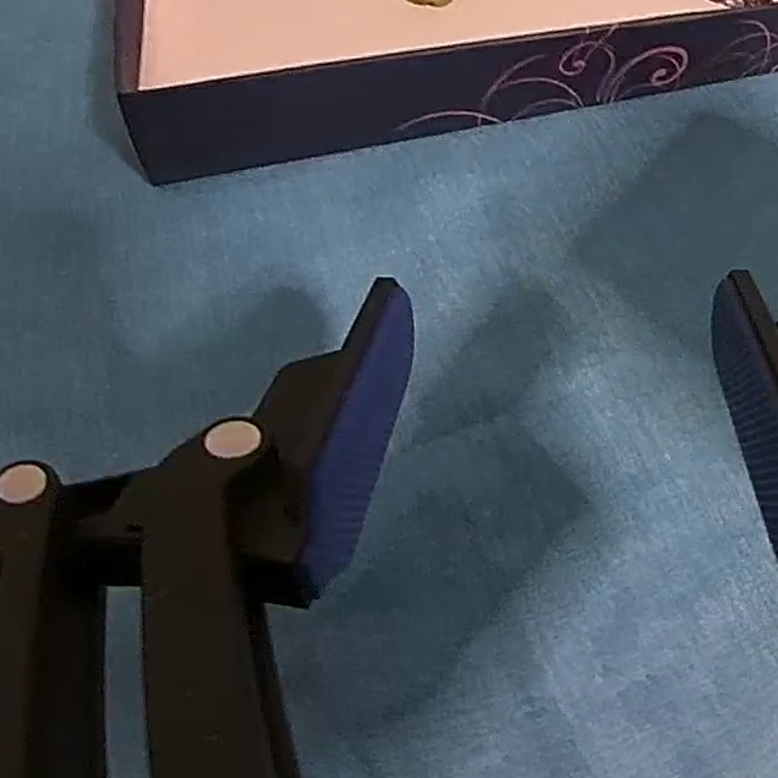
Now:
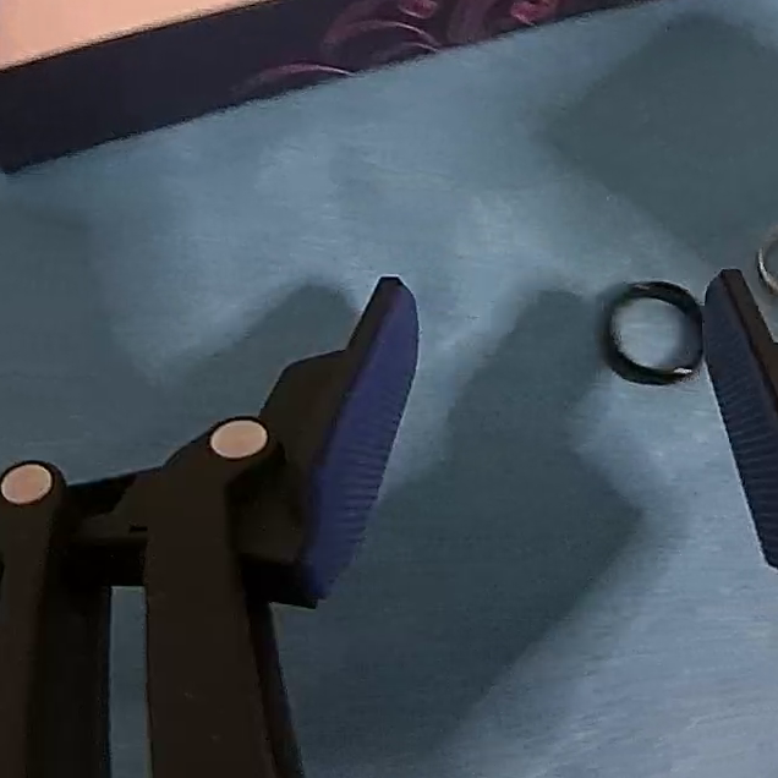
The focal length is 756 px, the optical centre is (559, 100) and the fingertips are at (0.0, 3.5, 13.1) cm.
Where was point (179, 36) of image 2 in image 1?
[346, 73]
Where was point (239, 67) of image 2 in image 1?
[404, 110]
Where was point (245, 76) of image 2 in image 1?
[409, 118]
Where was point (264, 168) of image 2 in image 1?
[420, 204]
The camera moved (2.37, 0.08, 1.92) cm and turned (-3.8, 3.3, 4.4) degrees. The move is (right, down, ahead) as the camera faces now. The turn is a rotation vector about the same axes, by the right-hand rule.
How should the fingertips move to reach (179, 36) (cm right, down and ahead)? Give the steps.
Match in image 1: (346, 73)
Lens distortion: too large to triangulate
Estimated depth ~ 14.7 cm
Right of the camera ~ -8.2 cm
Down from the camera ~ -1.4 cm
Offset = (right, down, depth) - fingertips = (-8.2, -1.4, 14.7) - (0.0, 3.5, 13.1) = (-8.2, -4.9, 1.6) cm
Between the fingers? no
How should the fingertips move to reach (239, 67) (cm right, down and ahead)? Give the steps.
Match in image 1: (404, 110)
Lens distortion: too large to triangulate
Estimated depth ~ 16.3 cm
Right of the camera ~ -7.4 cm
Down from the camera ~ -0.8 cm
Offset = (right, down, depth) - fingertips = (-7.4, -0.8, 16.3) - (0.0, 3.5, 13.1) = (-7.4, -4.3, 3.2) cm
Between the fingers? no
